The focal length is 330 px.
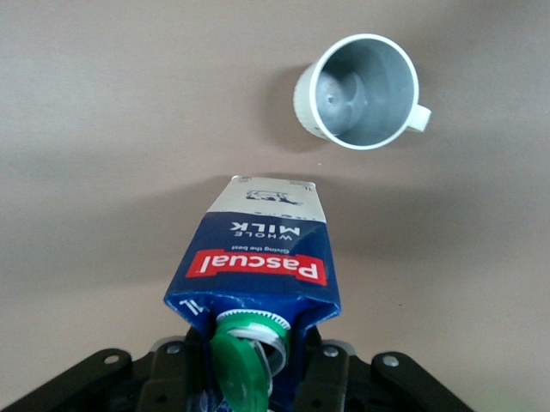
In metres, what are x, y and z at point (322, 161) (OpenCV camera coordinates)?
(0.047, -0.050, 0.351)

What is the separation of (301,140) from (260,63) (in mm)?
84

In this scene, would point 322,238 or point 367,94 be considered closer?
point 322,238

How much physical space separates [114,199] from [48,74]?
0.126m

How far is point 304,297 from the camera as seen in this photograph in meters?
0.125

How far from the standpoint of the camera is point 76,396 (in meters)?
0.093

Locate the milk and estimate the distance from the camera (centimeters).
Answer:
(259, 267), 14.0 centimeters

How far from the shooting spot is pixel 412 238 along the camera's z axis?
386 millimetres

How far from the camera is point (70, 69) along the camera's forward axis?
0.302 m

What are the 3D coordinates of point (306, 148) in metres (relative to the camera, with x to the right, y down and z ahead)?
(0.030, -0.063, 0.345)

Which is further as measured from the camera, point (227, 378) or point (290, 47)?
point (290, 47)

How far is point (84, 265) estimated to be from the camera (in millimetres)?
352

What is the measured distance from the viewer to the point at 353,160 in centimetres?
35.4

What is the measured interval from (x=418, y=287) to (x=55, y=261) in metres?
0.412

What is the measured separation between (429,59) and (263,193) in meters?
0.237

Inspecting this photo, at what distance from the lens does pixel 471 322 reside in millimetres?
429

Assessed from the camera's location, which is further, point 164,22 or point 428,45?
point 428,45

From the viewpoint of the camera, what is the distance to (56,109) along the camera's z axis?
0.309m
